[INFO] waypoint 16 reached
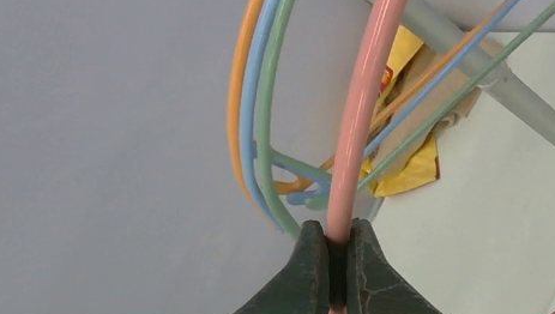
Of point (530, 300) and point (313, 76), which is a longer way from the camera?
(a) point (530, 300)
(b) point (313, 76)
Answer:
b
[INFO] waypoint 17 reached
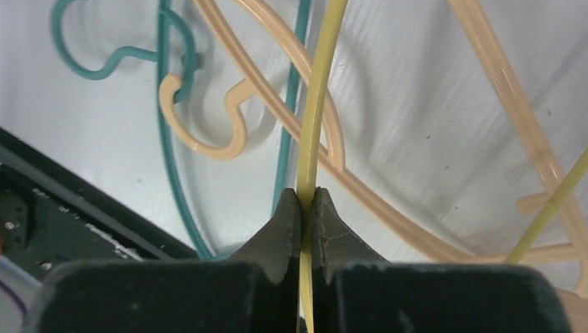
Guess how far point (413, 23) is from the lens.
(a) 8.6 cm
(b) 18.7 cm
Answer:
b
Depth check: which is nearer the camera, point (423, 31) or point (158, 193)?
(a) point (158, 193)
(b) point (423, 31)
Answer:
b
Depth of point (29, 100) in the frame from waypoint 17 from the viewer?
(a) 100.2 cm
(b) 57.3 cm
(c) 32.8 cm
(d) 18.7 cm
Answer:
c
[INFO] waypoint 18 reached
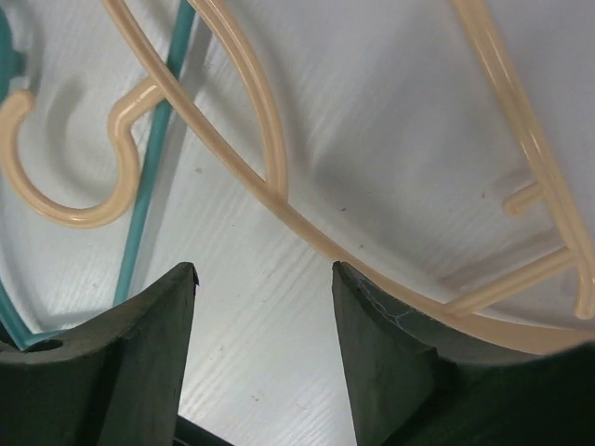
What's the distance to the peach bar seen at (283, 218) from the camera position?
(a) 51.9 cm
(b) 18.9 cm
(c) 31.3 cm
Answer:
b
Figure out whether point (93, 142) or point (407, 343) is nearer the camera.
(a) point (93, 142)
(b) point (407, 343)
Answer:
b
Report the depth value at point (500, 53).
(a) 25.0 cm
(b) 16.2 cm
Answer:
b
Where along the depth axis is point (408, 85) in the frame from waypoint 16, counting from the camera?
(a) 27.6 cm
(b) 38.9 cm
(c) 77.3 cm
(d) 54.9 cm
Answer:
c
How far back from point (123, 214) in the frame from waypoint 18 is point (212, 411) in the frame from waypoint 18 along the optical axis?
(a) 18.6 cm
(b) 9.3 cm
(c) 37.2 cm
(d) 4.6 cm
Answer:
d
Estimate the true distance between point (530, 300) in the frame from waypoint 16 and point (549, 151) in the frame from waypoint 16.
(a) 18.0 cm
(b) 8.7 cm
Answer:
a
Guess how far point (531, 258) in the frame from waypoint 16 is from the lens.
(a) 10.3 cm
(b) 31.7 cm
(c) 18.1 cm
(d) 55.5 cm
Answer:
d
